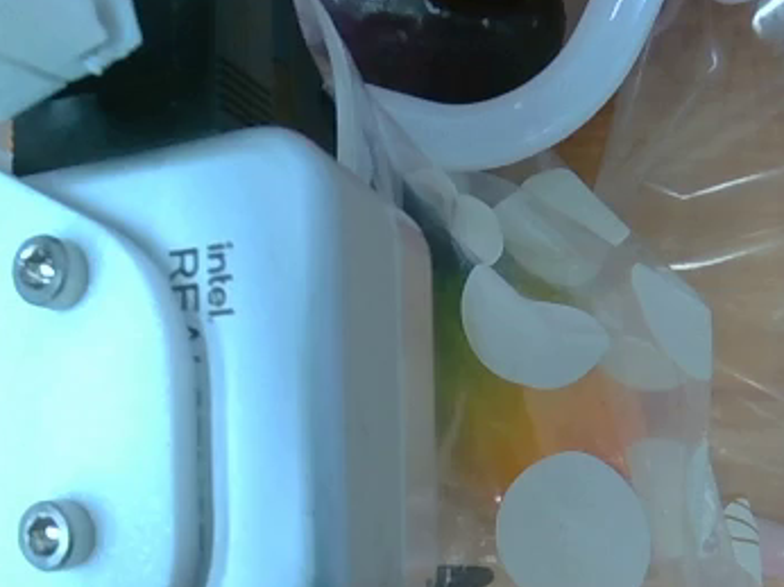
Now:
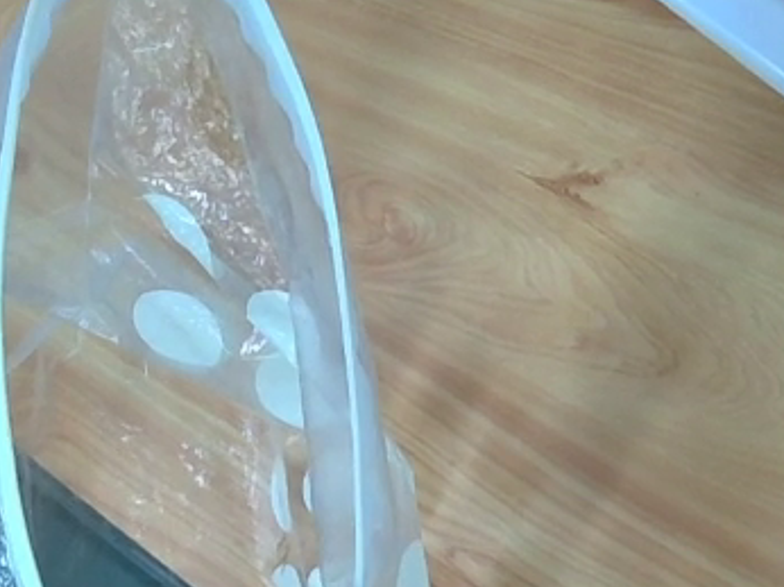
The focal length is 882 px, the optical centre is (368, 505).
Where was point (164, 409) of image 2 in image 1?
out of view
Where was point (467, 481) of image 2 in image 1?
hidden
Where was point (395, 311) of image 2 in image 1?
hidden
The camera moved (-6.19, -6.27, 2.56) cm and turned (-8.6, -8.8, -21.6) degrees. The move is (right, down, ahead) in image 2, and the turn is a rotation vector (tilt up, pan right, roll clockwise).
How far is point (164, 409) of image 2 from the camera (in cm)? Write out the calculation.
Match in image 1: out of view, so can't triangulate
Depth by eye ~ 37.7 cm
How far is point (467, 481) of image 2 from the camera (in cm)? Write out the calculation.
Match in image 1: hidden, so can't triangulate
Depth by eye ~ 31.0 cm
